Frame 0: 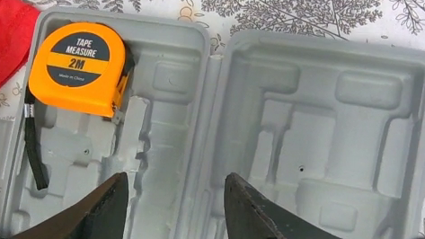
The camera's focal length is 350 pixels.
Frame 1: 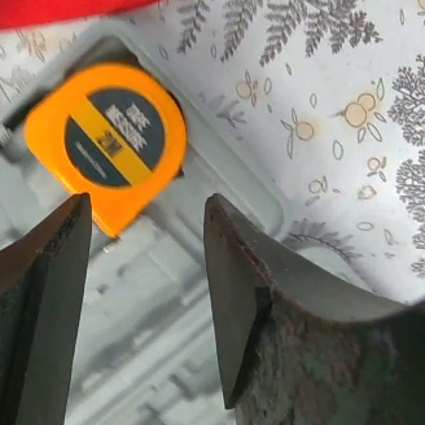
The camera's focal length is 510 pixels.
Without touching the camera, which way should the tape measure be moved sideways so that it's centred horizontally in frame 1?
Right

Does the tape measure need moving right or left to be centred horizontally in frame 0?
Right

